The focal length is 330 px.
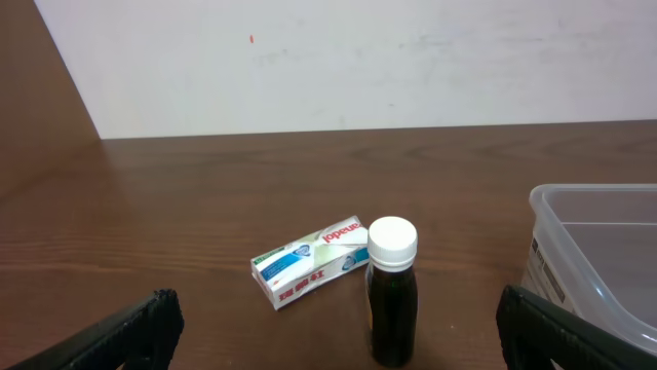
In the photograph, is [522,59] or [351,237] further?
[522,59]

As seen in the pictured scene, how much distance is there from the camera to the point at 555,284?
0.713 feet

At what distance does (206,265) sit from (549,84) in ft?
1.93

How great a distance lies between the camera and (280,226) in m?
0.40

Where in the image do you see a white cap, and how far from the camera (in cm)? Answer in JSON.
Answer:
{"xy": [392, 242], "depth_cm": 19.3}

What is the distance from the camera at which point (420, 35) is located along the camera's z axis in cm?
52.7

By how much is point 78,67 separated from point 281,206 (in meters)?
0.51

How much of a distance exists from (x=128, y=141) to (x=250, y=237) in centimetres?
45.7

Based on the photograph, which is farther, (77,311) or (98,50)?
(98,50)

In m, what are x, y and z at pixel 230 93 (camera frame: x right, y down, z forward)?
(-0.185, -0.170, 0.610)

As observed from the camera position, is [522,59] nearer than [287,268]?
No

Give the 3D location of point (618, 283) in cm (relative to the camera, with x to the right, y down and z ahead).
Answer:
(25.2, 8.5, 28.9)

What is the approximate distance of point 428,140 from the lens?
564 millimetres

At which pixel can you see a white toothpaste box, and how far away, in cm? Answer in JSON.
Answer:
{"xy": [311, 263], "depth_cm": 29.4}

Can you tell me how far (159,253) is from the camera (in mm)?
370

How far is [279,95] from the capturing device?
60.3 centimetres

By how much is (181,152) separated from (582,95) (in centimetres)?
69.9

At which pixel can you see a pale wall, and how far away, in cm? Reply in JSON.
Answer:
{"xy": [359, 62], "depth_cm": 55.8}

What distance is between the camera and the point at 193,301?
309 mm

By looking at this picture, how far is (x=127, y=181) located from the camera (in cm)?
52.5
